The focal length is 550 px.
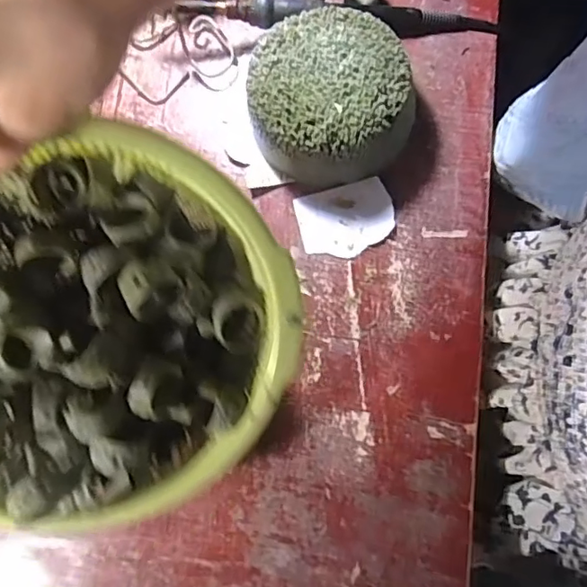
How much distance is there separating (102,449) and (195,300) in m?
0.081

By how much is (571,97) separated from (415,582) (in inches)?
10.88

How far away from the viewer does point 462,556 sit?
305mm

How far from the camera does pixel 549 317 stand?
0.297 metres

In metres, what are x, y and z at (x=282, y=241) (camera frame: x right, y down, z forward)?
(-0.007, -0.035, 0.361)

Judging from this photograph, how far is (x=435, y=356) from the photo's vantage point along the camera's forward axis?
329 mm

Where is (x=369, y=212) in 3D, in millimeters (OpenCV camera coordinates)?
(50, -53, 353)

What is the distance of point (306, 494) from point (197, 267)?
14.8 centimetres

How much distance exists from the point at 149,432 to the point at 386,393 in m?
0.137

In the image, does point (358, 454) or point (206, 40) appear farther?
point (206, 40)

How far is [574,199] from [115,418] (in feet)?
0.923

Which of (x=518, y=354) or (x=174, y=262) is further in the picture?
(x=518, y=354)

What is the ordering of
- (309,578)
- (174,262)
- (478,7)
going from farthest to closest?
(478,7) → (309,578) → (174,262)

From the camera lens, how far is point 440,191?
1.154ft

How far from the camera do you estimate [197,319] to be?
0.910ft

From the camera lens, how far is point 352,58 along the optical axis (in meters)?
0.330

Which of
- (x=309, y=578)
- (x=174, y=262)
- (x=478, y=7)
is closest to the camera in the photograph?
(x=174, y=262)

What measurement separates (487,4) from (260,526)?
378mm

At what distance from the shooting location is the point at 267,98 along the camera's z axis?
1.092 feet

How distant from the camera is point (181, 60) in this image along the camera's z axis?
15.69 inches

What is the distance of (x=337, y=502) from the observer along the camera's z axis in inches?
12.57

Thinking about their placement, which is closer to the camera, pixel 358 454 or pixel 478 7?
pixel 358 454

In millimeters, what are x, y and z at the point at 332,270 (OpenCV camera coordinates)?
(25, -15, 351)
